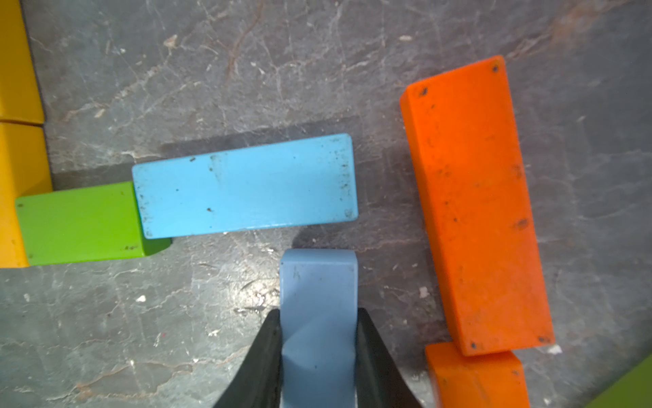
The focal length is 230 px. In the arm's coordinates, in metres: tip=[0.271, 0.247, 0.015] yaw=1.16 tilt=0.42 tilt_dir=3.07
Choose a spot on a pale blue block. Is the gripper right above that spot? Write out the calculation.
Pale blue block: pixel (318, 279)
Spot straight below the gripper: (322, 327)
Offset right in the image: about -0.001 m
Offset up in the image: about 0.024 m
Image right, in the arm's axes = (cos(yaw), sin(yaw)) = (cos(1.16), sin(1.16)) = (0.399, 0.917)
Image up, in the arm's axes = (-sin(yaw), cos(yaw)) = (-0.917, 0.399)
Move = offset right * image right + offset up * image up = -0.001 * (0.399, 0.917) + 0.024 * (-0.917, 0.399) = (-0.022, 0.009) m
Target = tip + move = (0.271, 0.247) + (-0.022, 0.009) = (0.249, 0.256) m
Distance to move = sqrt((-0.022)^2 + 0.009^2) = 0.024 m
Lined up (within 0.02 m)? 0.024 >= 0.02, so no
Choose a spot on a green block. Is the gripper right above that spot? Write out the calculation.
Green block: pixel (80, 223)
Spot straight below the gripper: (322, 327)
Offset right in the image: about -0.103 m
Offset up in the image: about 0.039 m
Image right, in the arm's axes = (cos(yaw), sin(yaw)) = (cos(1.16), sin(1.16)) = (0.399, 0.917)
Image up, in the arm's axes = (-sin(yaw), cos(yaw)) = (-0.917, 0.399)
Move = offset right * image right + offset up * image up = -0.103 * (0.399, 0.917) + 0.039 * (-0.917, 0.399) = (-0.077, -0.079) m
Target = tip + move = (0.271, 0.247) + (-0.077, -0.079) = (0.194, 0.168) m
Distance to move = sqrt((-0.077)^2 + (-0.079)^2) = 0.110 m
Lined up (within 0.02 m)? 0.110 >= 0.02, so no
